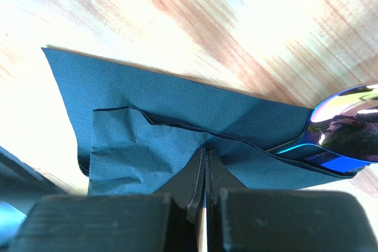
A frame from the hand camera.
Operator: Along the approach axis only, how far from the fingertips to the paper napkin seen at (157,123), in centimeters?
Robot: Around 1.4 centimeters.
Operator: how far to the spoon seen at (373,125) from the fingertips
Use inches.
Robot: Around 3.6 inches.
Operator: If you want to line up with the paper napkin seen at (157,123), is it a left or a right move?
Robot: Left.
